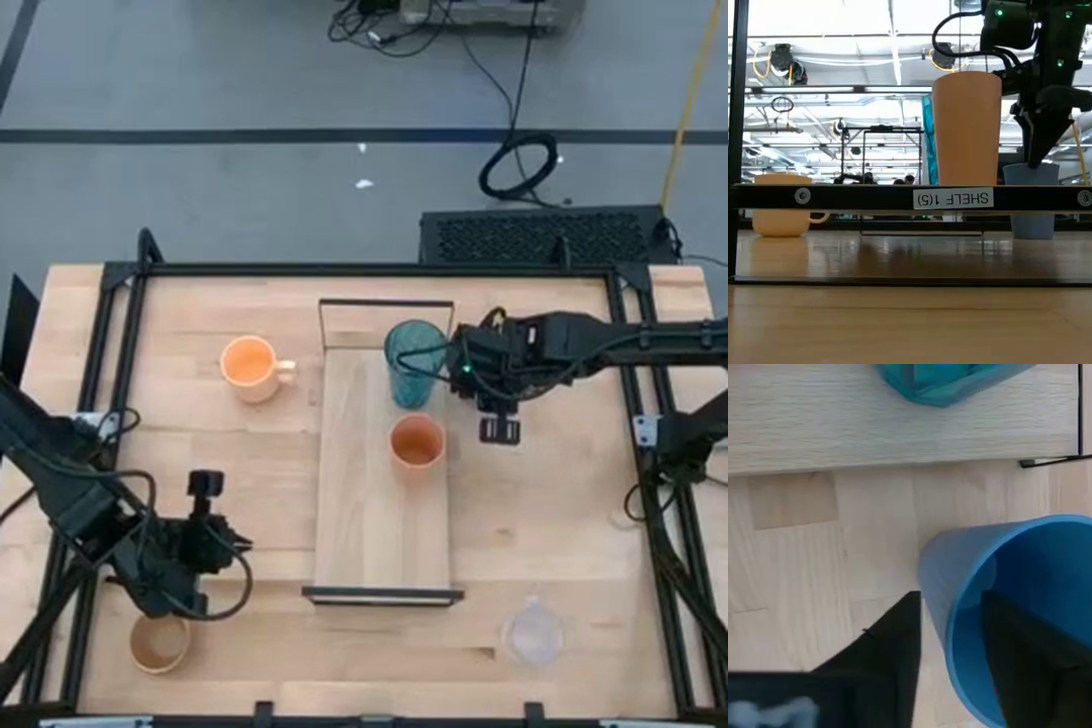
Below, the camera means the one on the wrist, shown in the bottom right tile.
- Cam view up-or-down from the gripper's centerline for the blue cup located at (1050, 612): Down.
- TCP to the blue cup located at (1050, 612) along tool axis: 5 centimeters.
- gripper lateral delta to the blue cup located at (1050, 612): 6 centimeters to the right.
